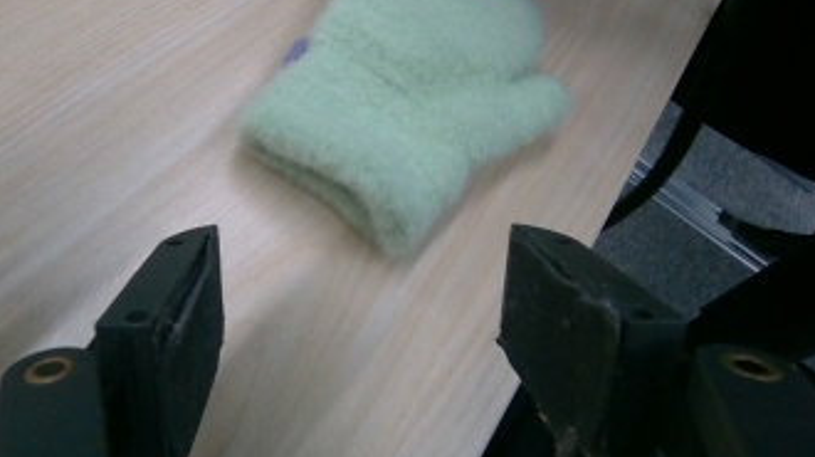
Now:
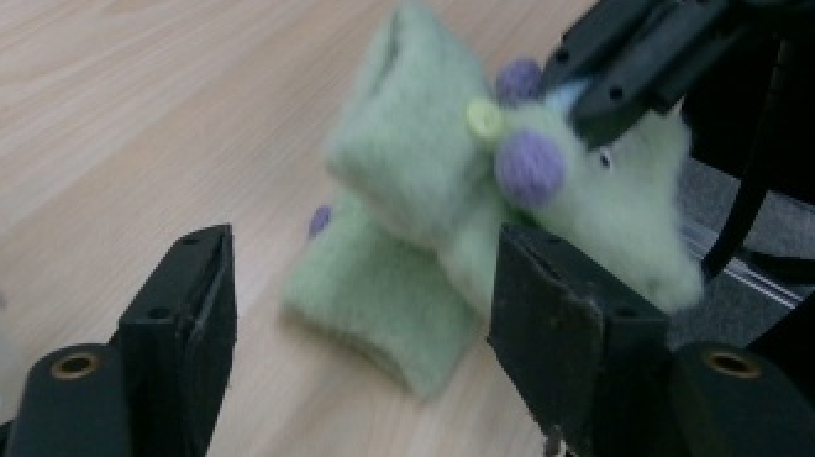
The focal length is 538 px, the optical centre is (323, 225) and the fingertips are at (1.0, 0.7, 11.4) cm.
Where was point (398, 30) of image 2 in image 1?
out of view
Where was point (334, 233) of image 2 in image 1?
[311, 62]
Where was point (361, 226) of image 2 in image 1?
[343, 58]
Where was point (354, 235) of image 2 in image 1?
[334, 67]
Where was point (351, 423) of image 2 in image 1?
[305, 281]
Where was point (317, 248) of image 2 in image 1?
[288, 76]
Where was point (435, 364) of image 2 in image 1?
[412, 214]
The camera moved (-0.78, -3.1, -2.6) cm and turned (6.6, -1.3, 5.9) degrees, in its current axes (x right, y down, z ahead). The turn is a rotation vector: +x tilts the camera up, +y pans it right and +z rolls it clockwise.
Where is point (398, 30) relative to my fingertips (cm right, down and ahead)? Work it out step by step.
Same point in image 1: out of view, so can't triangulate
Depth ~ 13.4 cm
Right of the camera = (x - centre x) * depth / focal length = (398 - 323) * 13.4 / 538 = 1.9 cm
Down from the camera = (y - centre y) * depth / focal length = (30 - 225) * 13.4 / 538 = -4.9 cm
Offset = (right, down, depth) - fingertips = (1.9, -4.9, 13.4) - (1.0, 0.7, 11.4) = (0.9, -5.6, 2.0) cm
Would the fingertips close on that exact spot? no
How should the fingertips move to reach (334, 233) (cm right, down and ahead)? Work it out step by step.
Same point in image 1: (311, 62)
Lens distortion: small
Without the rotation = (311, 62) rotated by (-6.6, 1.3, -5.9) degrees = (310, 129)
Shift in y = 129 - 233 = -104 px
Pixels from centre = 129 - 225 = -96 px
Depth = (focal length * move down - pixels from centre * move ahead) / shift = (538 * (-3.1) - (-96) * (-2.6)) / (-104) = (-1667.8 - 249.6) / (-104) = -1917.4 / (-104) = 18.4 cm
Right of the camera = (x - centre x) * depth / focal length = (334 - 323) * 18.4 / 538 = 0.4 cm
Down from the camera = (y - centre y) * depth / focal length = (233 - 225) * 18.4 / 538 = 0.3 cm
Offset = (right, down, depth) - fingertips = (0.4, 0.3, 18.4) - (1.0, 0.7, 11.4) = (-0.6, -0.4, 7.0) cm
Would the fingertips close on that exact spot? no
